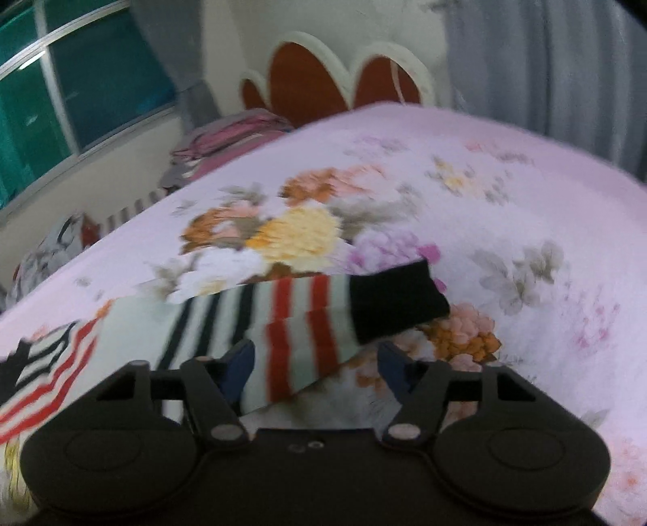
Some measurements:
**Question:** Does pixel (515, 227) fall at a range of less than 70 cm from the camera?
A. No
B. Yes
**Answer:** B.

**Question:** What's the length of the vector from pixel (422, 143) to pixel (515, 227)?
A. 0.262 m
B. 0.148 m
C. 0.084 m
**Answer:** A.

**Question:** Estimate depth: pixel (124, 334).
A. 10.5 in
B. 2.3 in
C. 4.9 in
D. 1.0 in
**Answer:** A.

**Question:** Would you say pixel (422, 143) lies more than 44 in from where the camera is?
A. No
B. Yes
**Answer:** A.

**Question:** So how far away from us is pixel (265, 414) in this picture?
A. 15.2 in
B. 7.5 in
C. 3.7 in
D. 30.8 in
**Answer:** B.

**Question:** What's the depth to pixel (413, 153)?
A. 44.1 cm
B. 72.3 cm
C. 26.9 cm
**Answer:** A.

